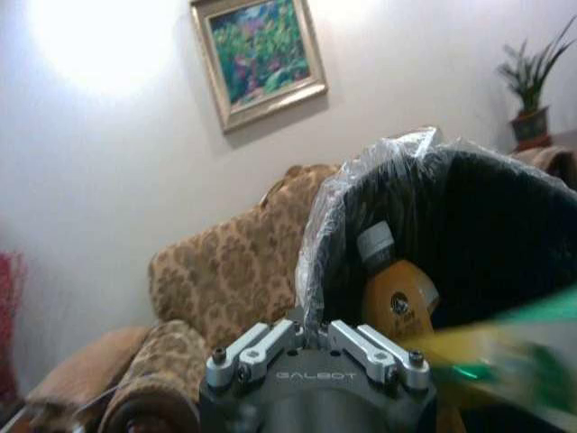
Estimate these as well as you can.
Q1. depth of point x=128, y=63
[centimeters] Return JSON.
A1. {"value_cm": 184.5}

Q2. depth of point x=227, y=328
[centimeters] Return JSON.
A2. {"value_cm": 162.1}

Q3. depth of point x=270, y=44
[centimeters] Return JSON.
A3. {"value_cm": 208.5}

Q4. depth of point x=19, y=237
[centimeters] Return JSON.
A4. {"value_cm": 169.7}

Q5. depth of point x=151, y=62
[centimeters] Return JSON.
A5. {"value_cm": 187.8}

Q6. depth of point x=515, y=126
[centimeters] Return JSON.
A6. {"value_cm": 241.5}

